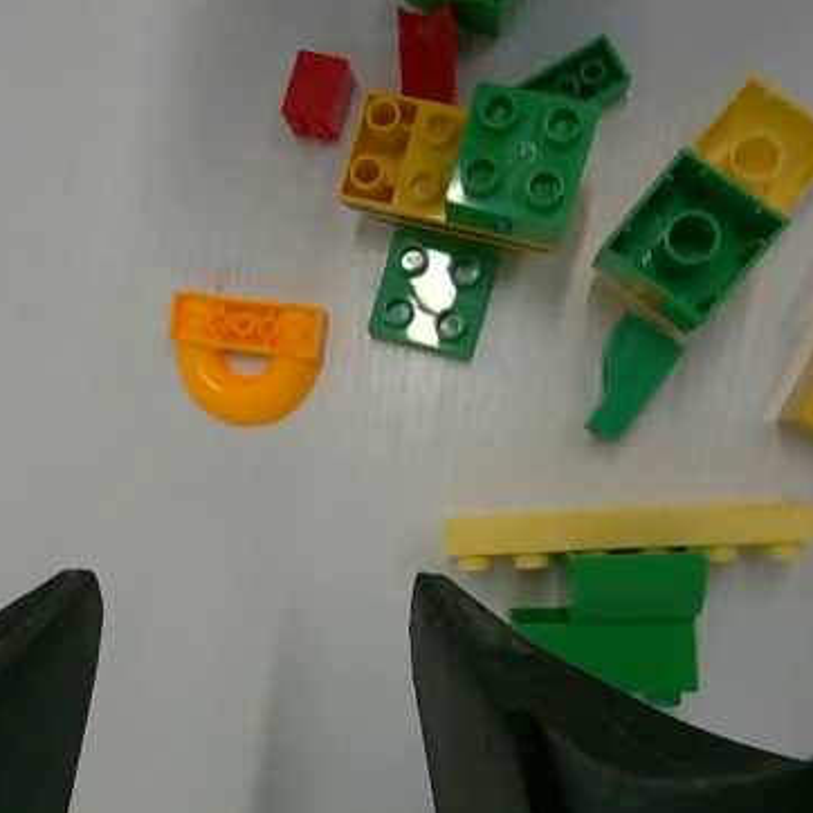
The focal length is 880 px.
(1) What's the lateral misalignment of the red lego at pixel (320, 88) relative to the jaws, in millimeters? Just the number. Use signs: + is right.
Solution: 17
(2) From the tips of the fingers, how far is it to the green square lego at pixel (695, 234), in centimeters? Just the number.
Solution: 15.4
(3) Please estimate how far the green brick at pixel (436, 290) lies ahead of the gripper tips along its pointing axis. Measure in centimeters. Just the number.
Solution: 12.9
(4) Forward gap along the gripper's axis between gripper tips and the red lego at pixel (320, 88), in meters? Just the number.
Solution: 0.175
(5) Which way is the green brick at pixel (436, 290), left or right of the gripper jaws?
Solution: right
